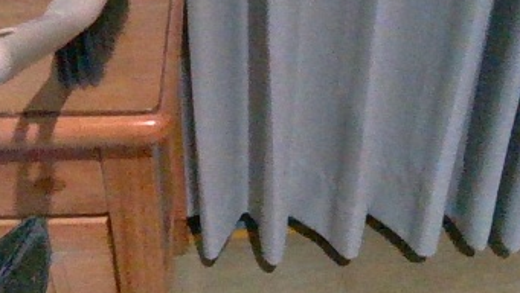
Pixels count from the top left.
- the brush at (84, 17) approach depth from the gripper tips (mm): 314
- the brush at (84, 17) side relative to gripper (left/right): left
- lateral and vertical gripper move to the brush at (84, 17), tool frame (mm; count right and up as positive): -117, -87
